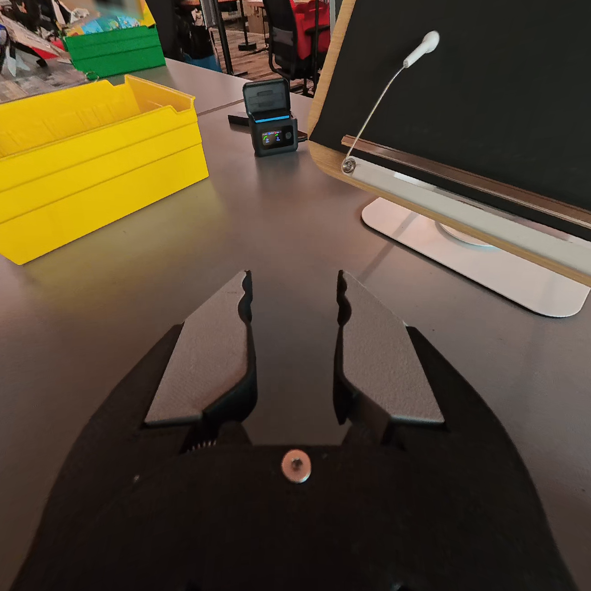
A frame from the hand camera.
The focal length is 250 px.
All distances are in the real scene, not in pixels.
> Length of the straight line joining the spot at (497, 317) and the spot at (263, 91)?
I'd say 0.461m.
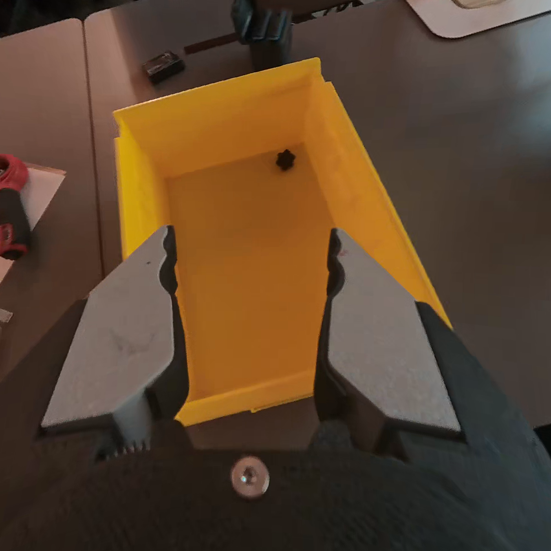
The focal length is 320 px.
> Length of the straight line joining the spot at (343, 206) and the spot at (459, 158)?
I'd say 0.170m.
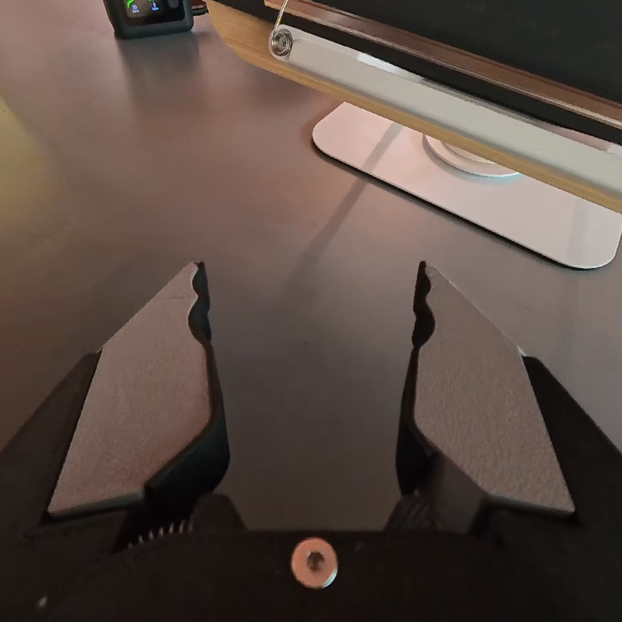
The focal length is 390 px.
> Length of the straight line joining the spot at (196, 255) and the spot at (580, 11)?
I'd say 0.209m.
